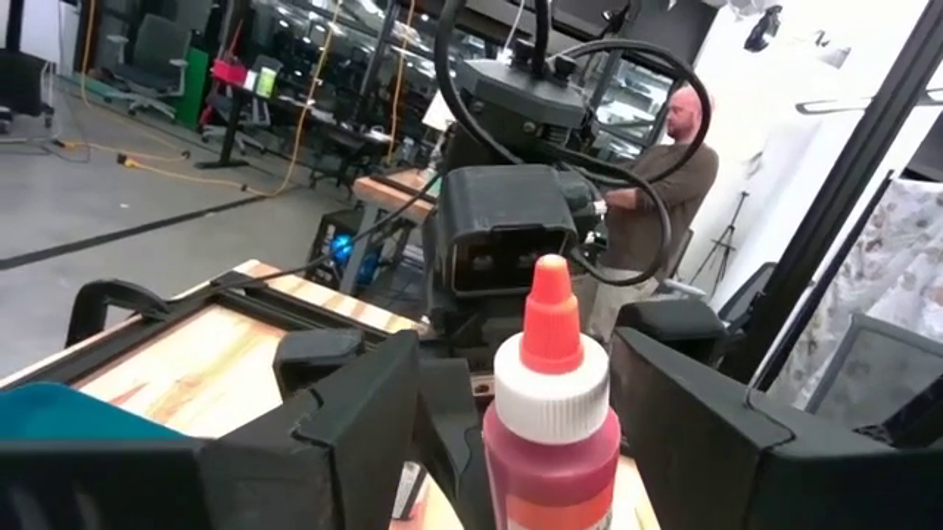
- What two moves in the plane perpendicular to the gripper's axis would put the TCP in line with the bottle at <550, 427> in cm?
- 0.6 cm right / 1.0 cm down
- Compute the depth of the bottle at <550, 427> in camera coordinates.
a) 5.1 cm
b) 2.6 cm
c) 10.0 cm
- c
